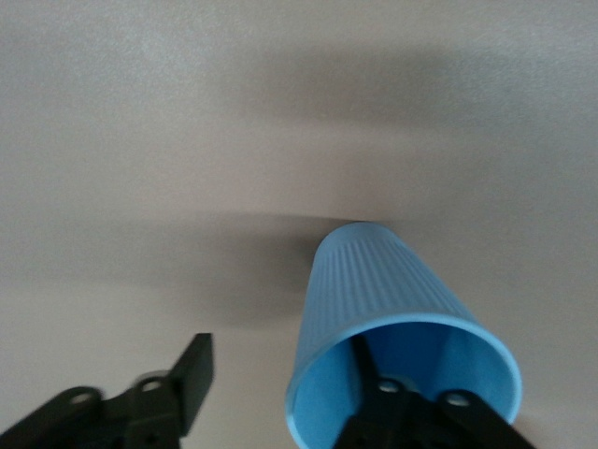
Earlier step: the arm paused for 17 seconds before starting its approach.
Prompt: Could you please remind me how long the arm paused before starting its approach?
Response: 17 seconds

Prompt: Distance from camera to the blue cup at (392,309): does it exceed 10 in?
Response: No

Prompt: Tell me if the spot at (364,108) is nearer to the camera than 3 in.
Response: No

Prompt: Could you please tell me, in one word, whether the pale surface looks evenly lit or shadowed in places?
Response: Shadowed

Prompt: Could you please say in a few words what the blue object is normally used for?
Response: Holding drinks

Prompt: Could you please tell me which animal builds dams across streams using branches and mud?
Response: The beaver

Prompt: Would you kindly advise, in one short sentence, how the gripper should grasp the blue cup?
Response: Close the fingers gently on the cup's wall so that it isn't crushed or tipped.

